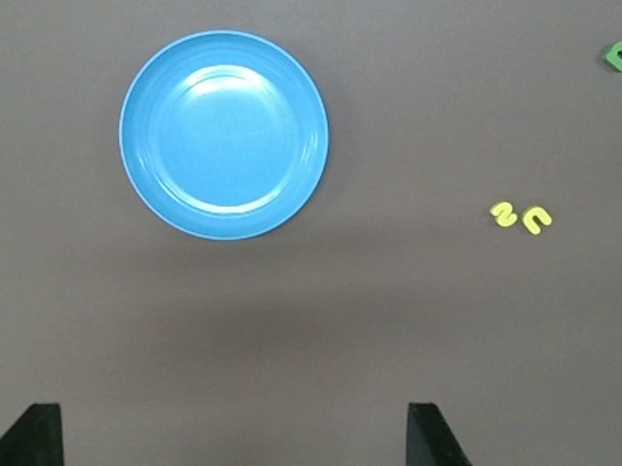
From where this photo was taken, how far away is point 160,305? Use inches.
23.7 in, roughly.

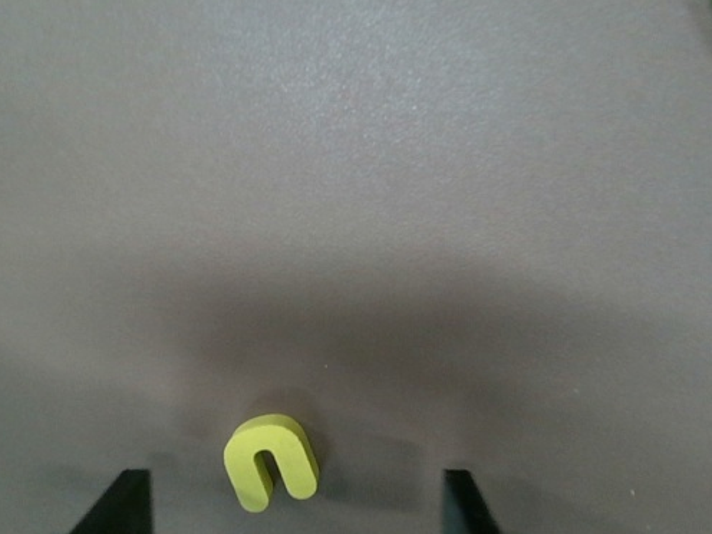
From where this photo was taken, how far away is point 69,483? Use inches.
6.3 in, roughly.

